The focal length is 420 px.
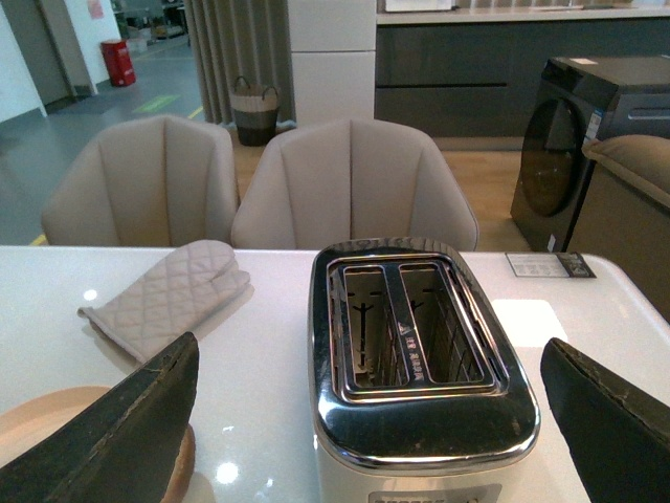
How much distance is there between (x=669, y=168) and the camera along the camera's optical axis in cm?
118.9

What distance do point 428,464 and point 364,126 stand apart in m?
0.746

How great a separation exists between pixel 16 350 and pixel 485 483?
62.0cm

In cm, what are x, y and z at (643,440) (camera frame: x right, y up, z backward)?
(5.3, -3.2, -7.1)

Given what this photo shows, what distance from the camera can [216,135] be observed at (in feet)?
2.974

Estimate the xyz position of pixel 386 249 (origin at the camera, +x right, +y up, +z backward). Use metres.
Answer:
(0.051, 0.006, -0.416)

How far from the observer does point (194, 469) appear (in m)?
0.427

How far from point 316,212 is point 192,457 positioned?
1.857ft

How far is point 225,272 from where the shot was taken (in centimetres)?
69.2

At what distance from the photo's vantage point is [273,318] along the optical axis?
0.622 m

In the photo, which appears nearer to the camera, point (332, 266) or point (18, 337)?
point (332, 266)

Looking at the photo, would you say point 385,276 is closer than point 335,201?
Yes

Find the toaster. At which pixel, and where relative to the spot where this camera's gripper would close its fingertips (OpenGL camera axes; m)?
(419, 418), offset (0.045, -0.079, -0.160)

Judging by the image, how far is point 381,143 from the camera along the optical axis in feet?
2.859

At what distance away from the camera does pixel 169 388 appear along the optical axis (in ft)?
0.270

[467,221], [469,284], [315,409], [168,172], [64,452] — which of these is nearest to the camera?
[64,452]

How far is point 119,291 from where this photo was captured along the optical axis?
2.223 feet

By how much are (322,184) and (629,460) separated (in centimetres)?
82.9
